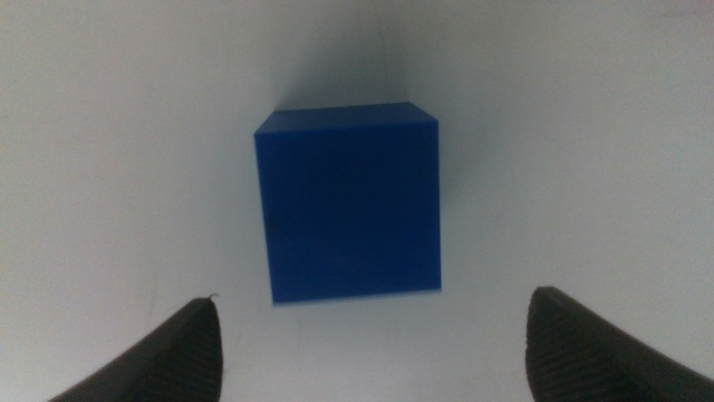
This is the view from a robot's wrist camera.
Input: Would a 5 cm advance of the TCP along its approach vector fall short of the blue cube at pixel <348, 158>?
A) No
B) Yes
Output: A)
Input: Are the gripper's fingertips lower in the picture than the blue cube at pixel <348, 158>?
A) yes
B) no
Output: A)
